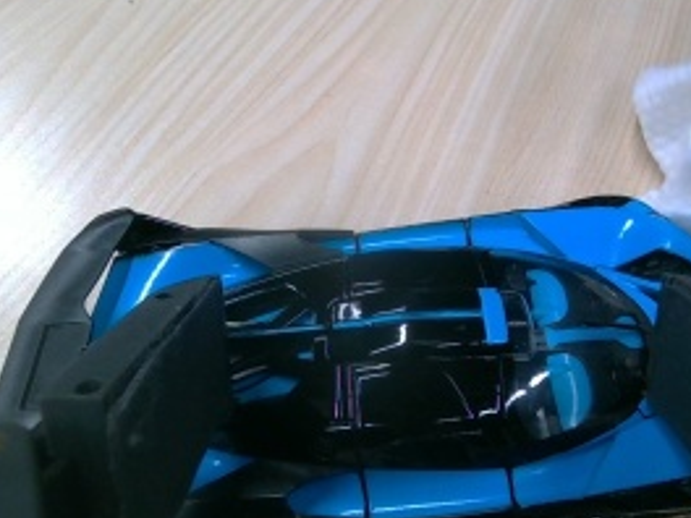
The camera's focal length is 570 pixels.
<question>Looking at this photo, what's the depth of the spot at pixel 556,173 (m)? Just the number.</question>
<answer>0.161</answer>
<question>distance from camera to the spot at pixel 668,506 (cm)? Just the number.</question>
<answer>8.3</answer>
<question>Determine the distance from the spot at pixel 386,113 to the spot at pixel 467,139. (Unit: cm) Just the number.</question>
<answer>2.9</answer>
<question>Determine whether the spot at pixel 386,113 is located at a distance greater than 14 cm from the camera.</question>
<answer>Yes.</answer>
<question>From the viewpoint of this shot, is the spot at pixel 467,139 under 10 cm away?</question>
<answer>No.</answer>
